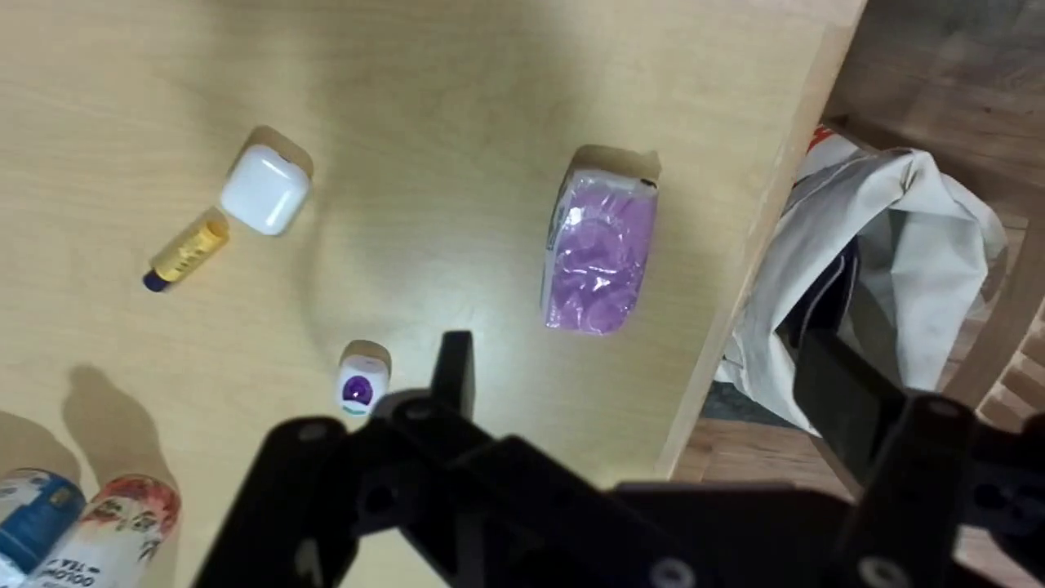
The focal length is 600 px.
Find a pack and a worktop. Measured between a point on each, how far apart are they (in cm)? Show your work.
Pack: at (602, 256), depth ≈ 39.6 cm
Worktop: at (432, 73), depth ≈ 36.7 cm
Gap in the image plane ≈ 15.4 cm
Depth gap = 39.6 - 36.7 = 2.9 cm
Straight-line distance = √(gap in the image plane² + depth gap²) = √(15.4² + 2.9²) = 15.7 cm
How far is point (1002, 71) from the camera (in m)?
1.08
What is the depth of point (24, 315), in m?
0.45
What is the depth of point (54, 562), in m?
0.44
